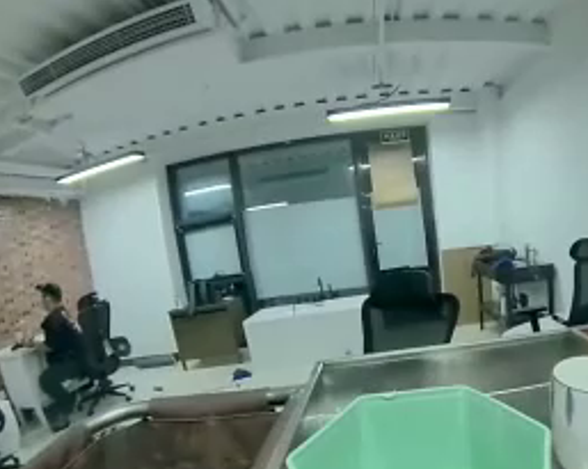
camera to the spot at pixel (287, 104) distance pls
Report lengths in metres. 4.18
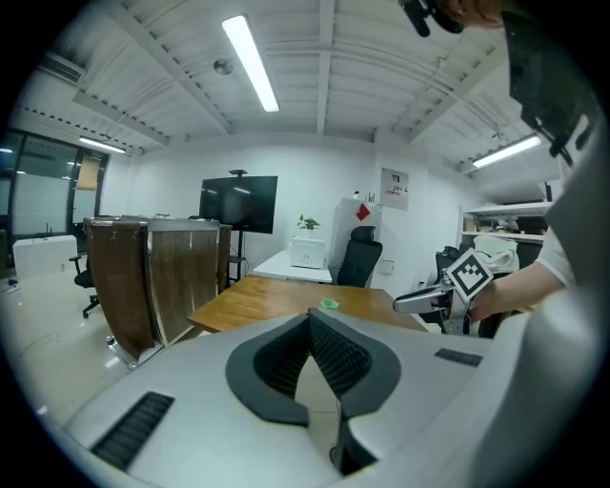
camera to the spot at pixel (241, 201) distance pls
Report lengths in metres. 1.69
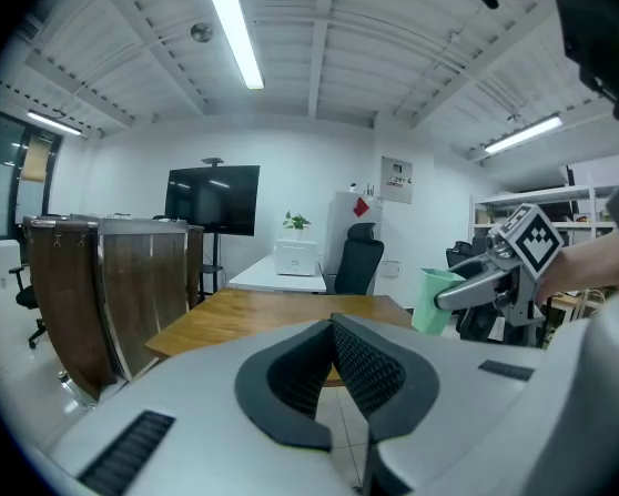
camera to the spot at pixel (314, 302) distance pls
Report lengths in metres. 0.86
